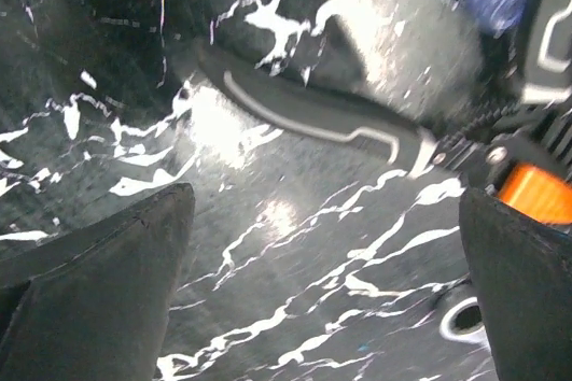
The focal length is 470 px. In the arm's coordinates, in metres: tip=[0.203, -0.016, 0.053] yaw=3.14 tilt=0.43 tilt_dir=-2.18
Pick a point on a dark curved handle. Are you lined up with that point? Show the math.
Dark curved handle: pixel (334, 117)
Spot straight below the gripper: (298, 135)
Gap right in the picture ≈ 0.011 m
Gap up in the picture ≈ 0.013 m
Picture right, in the arm's axes = (cos(yaw), sin(yaw)) = (cos(3.14), sin(3.14)) = (-1.000, 0.002)
Picture up, in the arm's axes = (-sin(yaw), cos(yaw)) = (-0.002, -1.000)
Move = gap right × picture right + gap up × picture up = 0.011 × (-1.000, 0.002) + 0.013 × (-0.002, -1.000) = (-0.011, -0.013) m
Target = tip + move = (0.203, -0.016) + (-0.011, -0.013) = (0.192, -0.029) m
Distance to move = √((-0.011)² + (-0.013)²) = 0.017 m
Lined up (within 0.02 m)? 0.017 < 0.02, so yes
